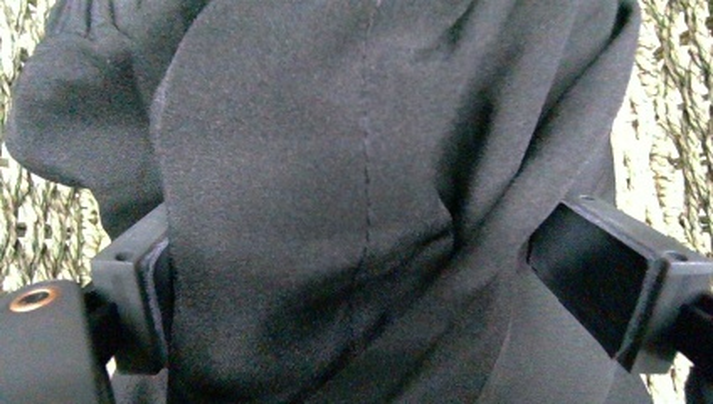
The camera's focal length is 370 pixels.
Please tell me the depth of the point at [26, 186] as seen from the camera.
About 124 millimeters.
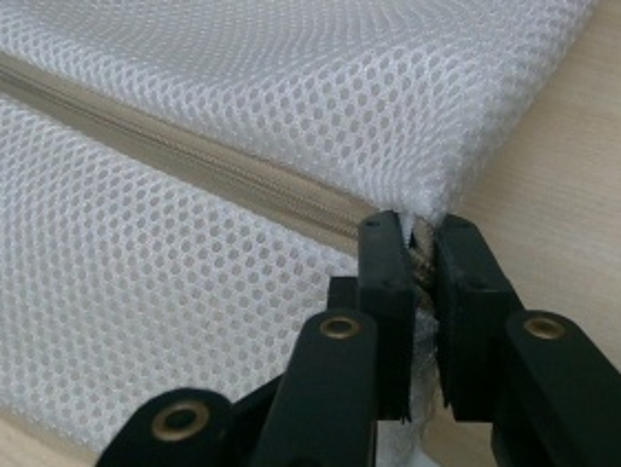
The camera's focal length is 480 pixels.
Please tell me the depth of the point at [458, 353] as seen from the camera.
About 72 millimeters.
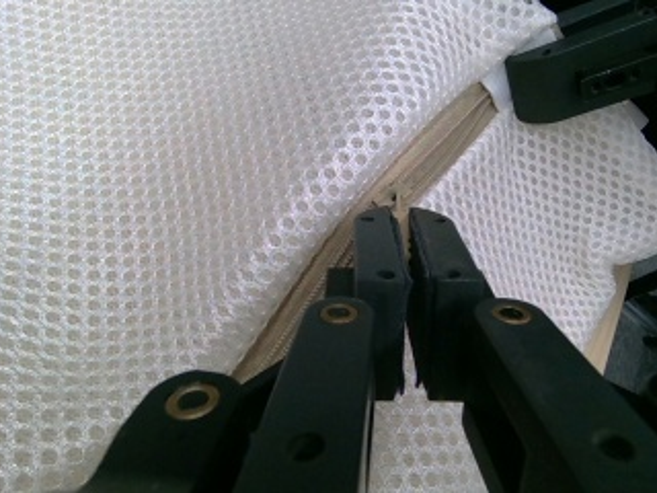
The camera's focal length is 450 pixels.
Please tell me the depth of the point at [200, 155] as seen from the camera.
About 135 millimeters.
